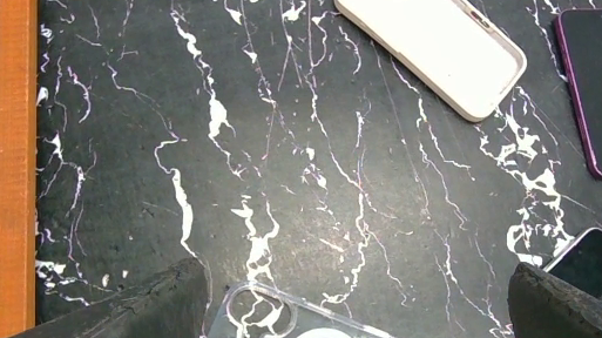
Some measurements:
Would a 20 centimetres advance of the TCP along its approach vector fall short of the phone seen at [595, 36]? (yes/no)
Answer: Yes.
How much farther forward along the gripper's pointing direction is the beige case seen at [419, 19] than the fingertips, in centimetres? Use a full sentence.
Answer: For the fingertips to be even with the beige case, the arm must advance 28.6 centimetres.
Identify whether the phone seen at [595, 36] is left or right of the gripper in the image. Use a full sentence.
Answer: To line up with the phone seen at [595, 36], the gripper must shift right.
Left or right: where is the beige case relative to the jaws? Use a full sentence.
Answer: Relative to the gripper, the beige case is on the right.
